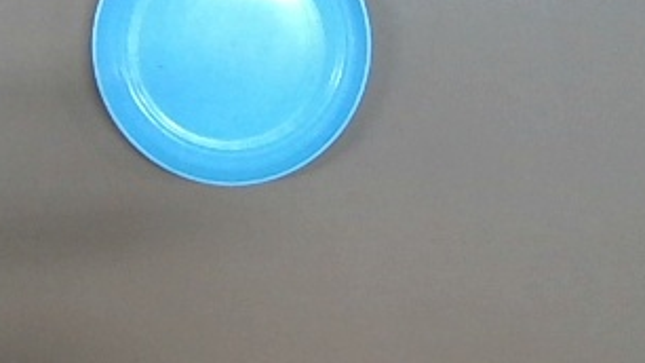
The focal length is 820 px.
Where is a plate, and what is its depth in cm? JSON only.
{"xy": [232, 24], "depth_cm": 58.8}
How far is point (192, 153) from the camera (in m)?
0.600
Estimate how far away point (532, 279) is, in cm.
63.3
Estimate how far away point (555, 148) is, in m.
0.610
